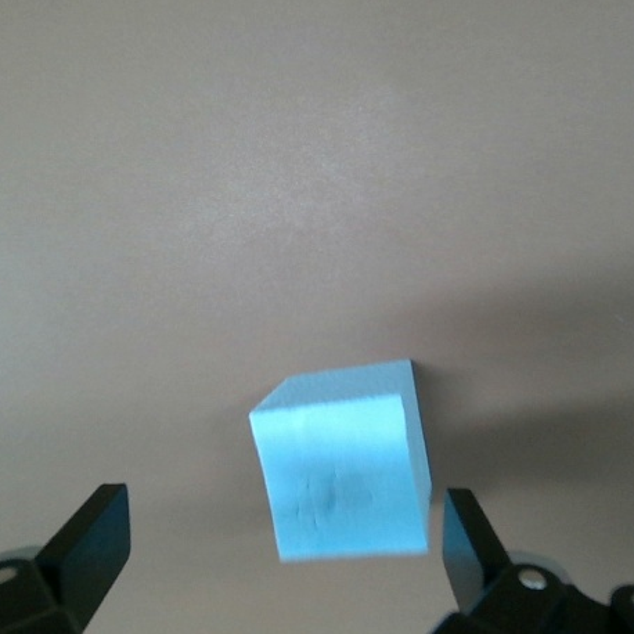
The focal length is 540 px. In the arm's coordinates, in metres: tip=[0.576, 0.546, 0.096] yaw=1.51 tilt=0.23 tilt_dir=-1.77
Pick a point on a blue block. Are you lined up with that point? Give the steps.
Blue block: at (339, 439)
Spot straight below the gripper: (309, 469)
Gap right in the picture ~ 0.010 m
Gap up in the picture ~ 0.011 m
Picture right, in the arm's axes = (cos(yaw), sin(yaw)) = (cos(1.51), sin(1.51)) = (0.061, 0.998)
Picture up, in the arm's axes = (-sin(yaw), cos(yaw)) = (-0.998, 0.061)
Move = gap right * picture right + gap up * picture up = 0.010 * (0.061, 0.998) + 0.011 * (-0.998, 0.061) = (-0.010, 0.011) m
New position = tip + move = (0.576, 0.546) + (-0.010, 0.011) = (0.566, 0.557) m
Length of the move = sqrt((-0.010)**2 + 0.011**2) = 0.015 m
Lined up (within 0.02 m)? 0.015 < 0.02, so yes
